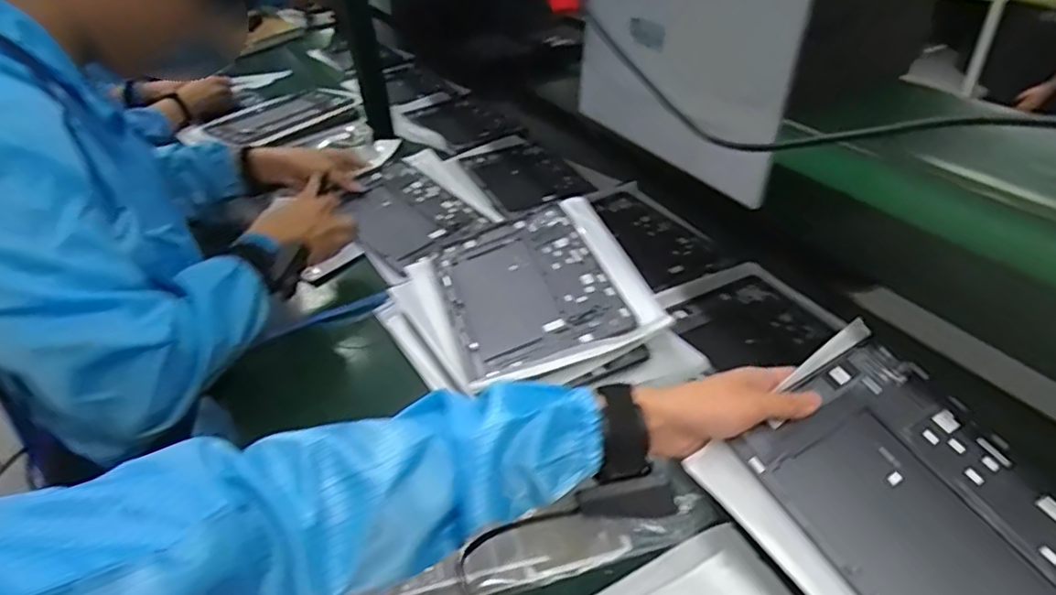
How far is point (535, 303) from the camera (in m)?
0.683
